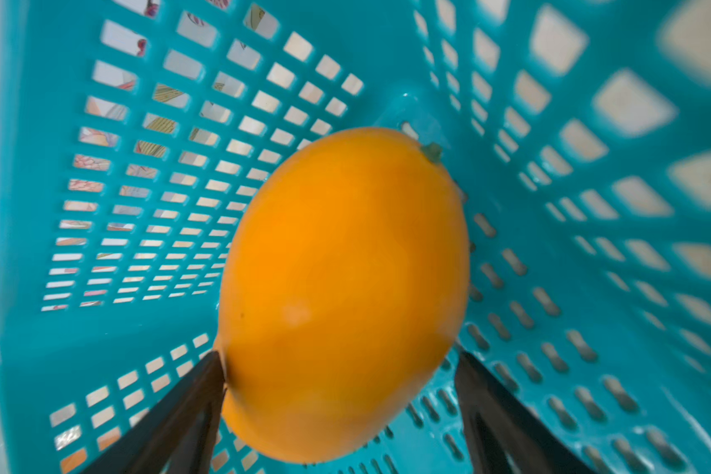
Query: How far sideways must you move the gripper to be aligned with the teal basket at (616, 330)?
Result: Right: 8.3 cm.
